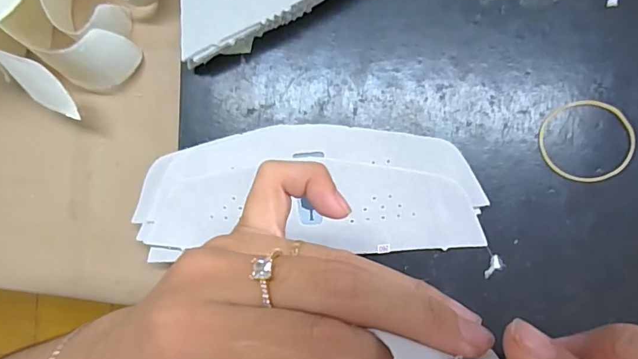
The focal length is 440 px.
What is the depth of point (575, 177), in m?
0.254
